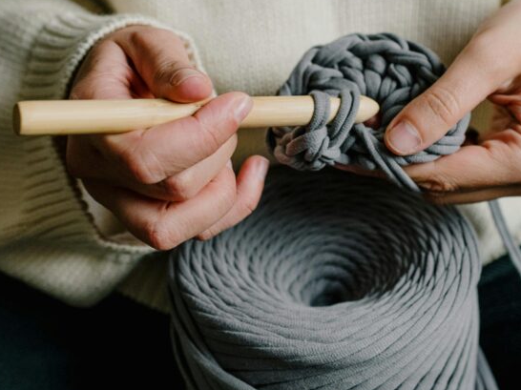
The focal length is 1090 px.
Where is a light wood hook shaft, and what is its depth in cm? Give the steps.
Location: (156, 112)
Opposite edges: (13, 119), (376, 107)
Span in the image = √((376 - 13)² + (119 - 107)²) = 363 px
Real span ≈ 13.9 cm
Distance = focal length · real span / span in the image = 1090 · 13.9 / 363 = 41.7 cm
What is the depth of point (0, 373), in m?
0.555
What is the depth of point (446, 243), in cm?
52.8
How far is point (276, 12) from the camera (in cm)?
55.8
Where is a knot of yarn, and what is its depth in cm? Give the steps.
Location: (348, 83)
Opposite edges: (266, 141), (444, 69)
Span in the image = √((444 - 266)² + (141 - 69)²) = 192 px
Real span ≈ 8.7 cm
Distance = focal length · real span / span in the image = 1090 · 8.7 / 192 = 49.4 cm
